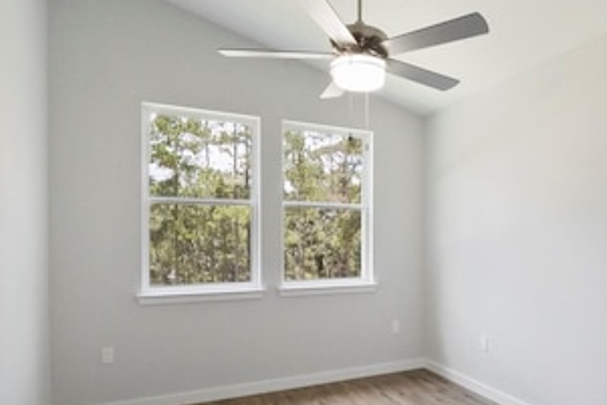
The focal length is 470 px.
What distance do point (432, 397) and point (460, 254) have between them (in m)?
1.23

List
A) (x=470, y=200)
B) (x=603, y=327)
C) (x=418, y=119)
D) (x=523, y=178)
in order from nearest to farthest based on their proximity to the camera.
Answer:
1. (x=603, y=327)
2. (x=523, y=178)
3. (x=470, y=200)
4. (x=418, y=119)

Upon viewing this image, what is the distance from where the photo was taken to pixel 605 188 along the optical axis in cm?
250

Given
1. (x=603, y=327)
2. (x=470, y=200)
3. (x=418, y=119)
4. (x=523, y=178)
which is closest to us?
(x=603, y=327)

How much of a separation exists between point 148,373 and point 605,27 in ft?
12.7

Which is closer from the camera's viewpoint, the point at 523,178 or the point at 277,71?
the point at 523,178

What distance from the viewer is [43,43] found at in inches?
144

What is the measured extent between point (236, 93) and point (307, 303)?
1822mm

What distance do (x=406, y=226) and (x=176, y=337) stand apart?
86.5 inches

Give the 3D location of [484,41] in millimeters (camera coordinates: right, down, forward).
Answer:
(1233, -1057, 3022)

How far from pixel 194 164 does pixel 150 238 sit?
671mm

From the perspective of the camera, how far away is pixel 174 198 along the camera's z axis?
3.96 m

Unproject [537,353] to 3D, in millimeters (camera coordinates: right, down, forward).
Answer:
(1661, 1073, 2947)

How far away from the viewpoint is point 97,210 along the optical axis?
375cm

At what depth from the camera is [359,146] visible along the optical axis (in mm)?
4450

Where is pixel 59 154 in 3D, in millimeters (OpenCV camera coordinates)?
(-1581, -293, 3711)

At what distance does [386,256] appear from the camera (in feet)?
14.2

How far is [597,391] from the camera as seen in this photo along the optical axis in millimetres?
2441

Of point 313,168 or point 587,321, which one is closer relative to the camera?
point 587,321

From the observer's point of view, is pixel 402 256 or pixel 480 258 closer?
pixel 480 258

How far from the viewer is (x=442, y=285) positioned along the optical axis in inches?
163

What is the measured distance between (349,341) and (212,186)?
1.78m

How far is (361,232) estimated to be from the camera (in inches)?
174
